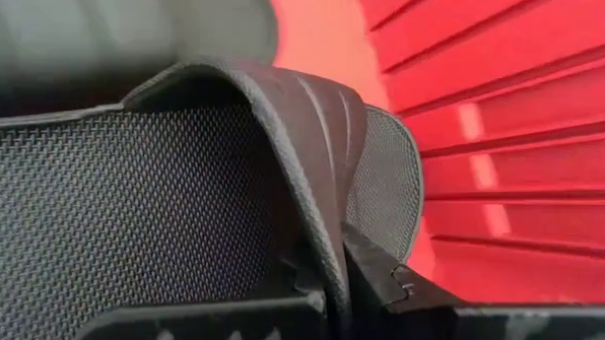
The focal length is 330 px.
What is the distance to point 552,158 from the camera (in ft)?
0.525

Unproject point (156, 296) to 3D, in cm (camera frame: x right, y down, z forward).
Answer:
(-5.0, 4.4, 11.2)

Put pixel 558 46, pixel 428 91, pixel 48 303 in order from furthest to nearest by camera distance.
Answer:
pixel 428 91
pixel 558 46
pixel 48 303

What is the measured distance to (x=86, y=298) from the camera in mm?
104

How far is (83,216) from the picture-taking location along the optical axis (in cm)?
10.6

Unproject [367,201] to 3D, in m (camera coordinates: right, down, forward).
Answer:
(0.034, 0.016, 0.170)

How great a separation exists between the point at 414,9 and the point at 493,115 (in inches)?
3.11

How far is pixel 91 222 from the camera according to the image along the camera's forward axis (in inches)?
4.19

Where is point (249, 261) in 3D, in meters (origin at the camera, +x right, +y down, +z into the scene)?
(-0.020, 0.035, 0.125)

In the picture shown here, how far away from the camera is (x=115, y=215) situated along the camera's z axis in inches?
4.30

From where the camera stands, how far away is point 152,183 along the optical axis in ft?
0.375

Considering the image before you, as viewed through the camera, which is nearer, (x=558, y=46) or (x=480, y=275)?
(x=558, y=46)

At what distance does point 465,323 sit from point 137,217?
4.19 inches

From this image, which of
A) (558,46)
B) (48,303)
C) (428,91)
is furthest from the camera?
(428,91)

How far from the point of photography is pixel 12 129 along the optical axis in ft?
0.328

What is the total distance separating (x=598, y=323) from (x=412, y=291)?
29 mm

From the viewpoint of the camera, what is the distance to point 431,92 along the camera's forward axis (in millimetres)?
205

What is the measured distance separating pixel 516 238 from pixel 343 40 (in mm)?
168

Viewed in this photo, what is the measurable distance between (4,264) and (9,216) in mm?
14

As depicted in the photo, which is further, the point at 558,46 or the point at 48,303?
the point at 558,46

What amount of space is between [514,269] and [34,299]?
0.227m

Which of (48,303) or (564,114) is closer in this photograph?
(48,303)

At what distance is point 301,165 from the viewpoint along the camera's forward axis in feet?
0.245
